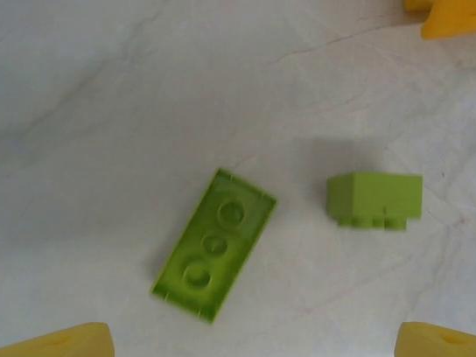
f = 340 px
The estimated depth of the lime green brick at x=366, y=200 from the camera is 5.6 in.
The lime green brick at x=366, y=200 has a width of 0.9 in.
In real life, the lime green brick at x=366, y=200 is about 1.6 in long.
